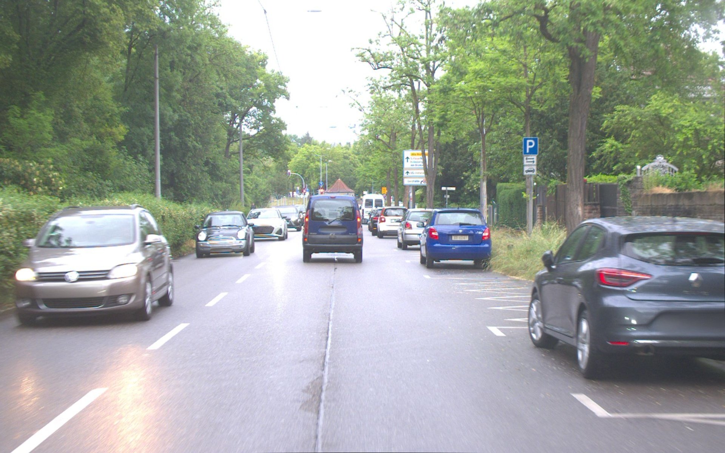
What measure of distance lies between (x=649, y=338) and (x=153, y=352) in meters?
5.26

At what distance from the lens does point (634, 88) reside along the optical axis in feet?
169

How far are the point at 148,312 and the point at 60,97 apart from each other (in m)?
35.8

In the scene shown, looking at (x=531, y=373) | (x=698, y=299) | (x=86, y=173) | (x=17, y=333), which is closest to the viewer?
(x=698, y=299)

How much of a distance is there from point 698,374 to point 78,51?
4396 cm

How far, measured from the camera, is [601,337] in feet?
36.8

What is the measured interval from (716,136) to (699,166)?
1.29m

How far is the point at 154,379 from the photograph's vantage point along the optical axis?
11261mm

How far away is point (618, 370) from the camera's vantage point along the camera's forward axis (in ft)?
37.2

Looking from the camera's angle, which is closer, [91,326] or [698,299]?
[698,299]

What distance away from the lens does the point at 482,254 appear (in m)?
31.5

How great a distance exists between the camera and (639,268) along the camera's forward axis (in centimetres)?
1108

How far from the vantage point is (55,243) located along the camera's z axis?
1858cm

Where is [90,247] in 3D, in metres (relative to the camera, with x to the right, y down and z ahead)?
(-3.75, 0.35, 18.01)

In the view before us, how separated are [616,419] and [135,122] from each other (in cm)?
7111

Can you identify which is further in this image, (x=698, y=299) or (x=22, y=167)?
(x=22, y=167)

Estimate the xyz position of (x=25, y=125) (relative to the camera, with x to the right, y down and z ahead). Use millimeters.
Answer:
(-13011, -3709, 50361)

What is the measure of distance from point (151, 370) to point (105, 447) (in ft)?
12.9

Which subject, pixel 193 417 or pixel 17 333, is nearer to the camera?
pixel 193 417

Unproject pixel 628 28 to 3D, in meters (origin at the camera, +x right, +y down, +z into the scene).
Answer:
(5.00, -3.57, 24.10)

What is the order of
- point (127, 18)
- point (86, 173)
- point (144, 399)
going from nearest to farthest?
point (144, 399)
point (127, 18)
point (86, 173)

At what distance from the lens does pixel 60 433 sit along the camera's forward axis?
8.66 m

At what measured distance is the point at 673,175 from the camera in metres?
37.3
